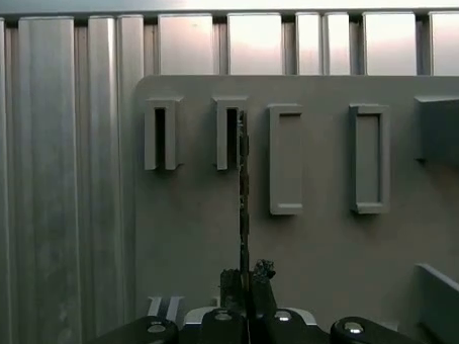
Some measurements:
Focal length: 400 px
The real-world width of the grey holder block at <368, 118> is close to 2 centimetres.
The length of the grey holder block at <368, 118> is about 6 centimetres.
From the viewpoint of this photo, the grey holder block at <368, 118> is 22 centimetres away.
